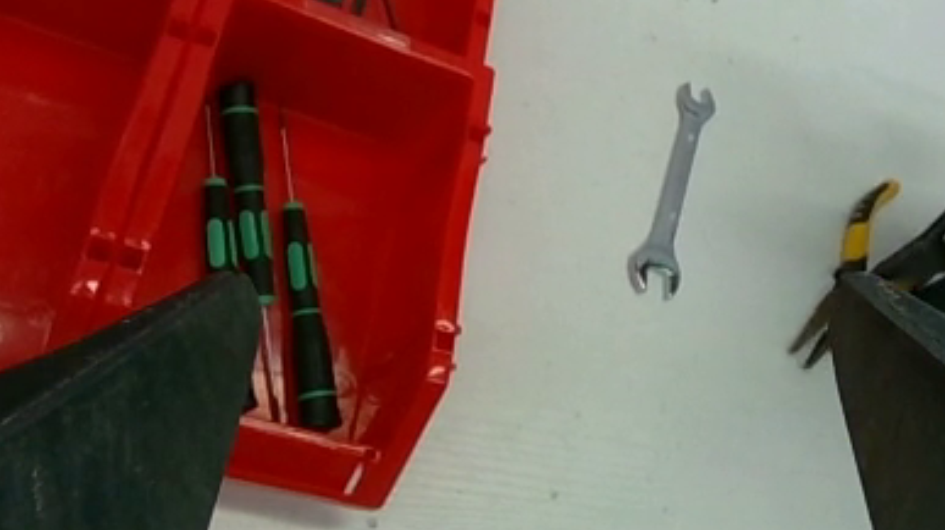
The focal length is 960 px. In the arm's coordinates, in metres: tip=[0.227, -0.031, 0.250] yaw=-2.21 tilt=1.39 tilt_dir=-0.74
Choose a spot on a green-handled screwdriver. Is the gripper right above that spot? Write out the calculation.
Green-handled screwdriver: pixel (308, 326)
Where the gripper would land: (210, 514)
Error right in the image ≈ 0.024 m
Error up in the image ≈ 0.074 m
Image right, in the arm's axes = (cos(yaw), sin(yaw)) = (cos(-2.21), sin(-2.21)) = (-0.597, -0.803)
Image up, in the arm's axes = (-sin(yaw), cos(yaw)) = (0.803, -0.597)
Move = error right × image right + error up × image up = 0.024 × (-0.597, -0.803) + 0.074 × (0.803, -0.597) = (0.045, -0.063) m
Target = tip + move = (0.227, -0.031) + (0.045, -0.063) = (0.272, -0.094) m
Length of the move = √(0.045² + (-0.063)²) = 0.077 m
Lined up (within 0.02 m)? 0.077 ≥ 0.02, so no
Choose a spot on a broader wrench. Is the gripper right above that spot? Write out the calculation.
Broader wrench: pixel (655, 257)
Where the gripper would land: (210, 514)
Error right in the image ≈ 0.206 m
Error up in the image ≈ 0.148 m
Image right, in the arm's axes = (cos(yaw), sin(yaw)) = (cos(-2.21), sin(-2.21)) = (-0.597, -0.803)
Image up, in the arm's axes = (-sin(yaw), cos(yaw)) = (0.803, -0.597)
Move = error right × image right + error up × image up = 0.206 × (-0.597, -0.803) + 0.148 × (0.803, -0.597) = (-0.004, -0.254) m
Target = tip + move = (0.227, -0.031) + (-0.004, -0.254) = (0.223, -0.285) m
Length of the move = √((-0.004)² + (-0.254)²) = 0.254 m
Lined up (within 0.02 m)? 0.254 ≥ 0.02, so no
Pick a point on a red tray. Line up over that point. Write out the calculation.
Red tray: pixel (10, 57)
Where the gripper would land: (210, 514)
Error right in the image ≈ -0.108 m
Error up in the image ≈ 0.169 m
Image right, in the arm's axes = (cos(yaw), sin(yaw)) = (cos(-2.21), sin(-2.21)) = (-0.597, -0.803)
Image up, in the arm's axes = (-sin(yaw), cos(yaw)) = (0.803, -0.597)
Move = error right × image right + error up × image up = -0.108 × (-0.597, -0.803) + 0.169 × (0.803, -0.597) = (0.200, -0.014) m
Target = tip + move = (0.227, -0.031) + (0.200, -0.014) = (0.427, -0.045) m
Length of the move = √(0.200² + (-0.014)²) = 0.200 m
Lined up before the move (within 0.02 m)? 0.200 ≥ 0.02, so no
